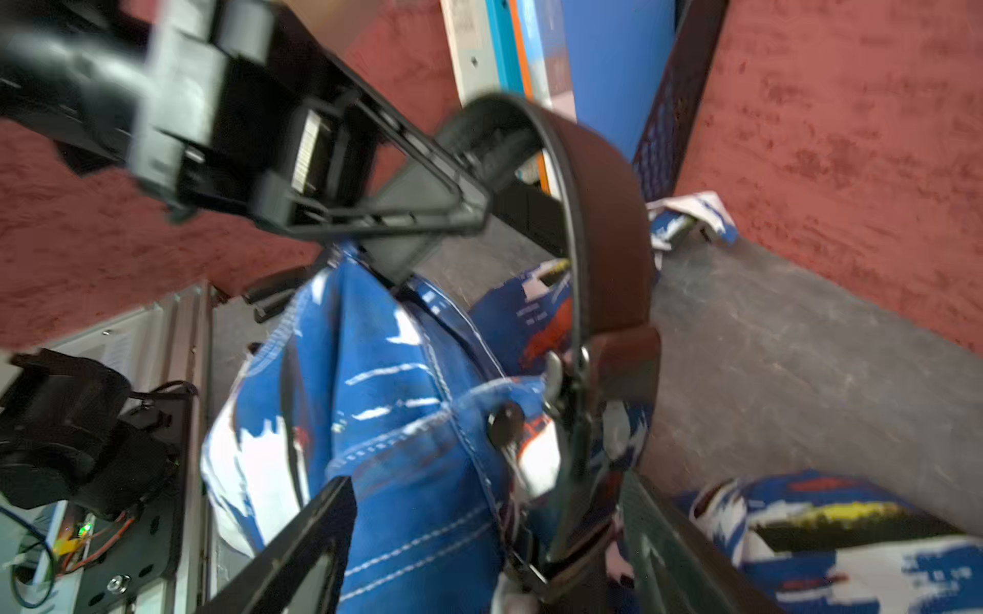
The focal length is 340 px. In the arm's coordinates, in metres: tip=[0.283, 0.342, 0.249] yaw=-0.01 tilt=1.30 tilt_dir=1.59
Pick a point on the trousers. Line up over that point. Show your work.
Trousers: at (405, 425)
Going straight down, the gripper lands: below the image
Gap right in the image ≈ -0.031 m
Gap up in the image ≈ 0.027 m
Image right, in the arm's axes = (cos(yaw), sin(yaw)) = (cos(-0.01), sin(-0.01)) = (1.000, -0.010)
Image up, in the arm's axes = (-sin(yaw), cos(yaw)) = (0.010, 1.000)
Move = gap right × image right + gap up × image up = -0.031 × (1.000, -0.010) + 0.027 × (0.010, 1.000) = (-0.031, 0.027) m
Goal = tip + move = (0.283, 0.342) + (-0.031, 0.027) = (0.252, 0.369) m
Distance to move = √((-0.031)² + 0.027²) = 0.041 m
Lined up before moving (within 0.02 m)? 0.041 ≥ 0.02, so no
